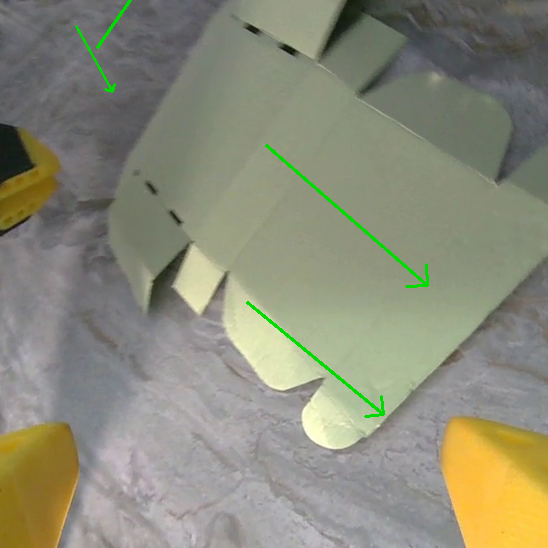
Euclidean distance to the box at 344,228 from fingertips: 7.9 in
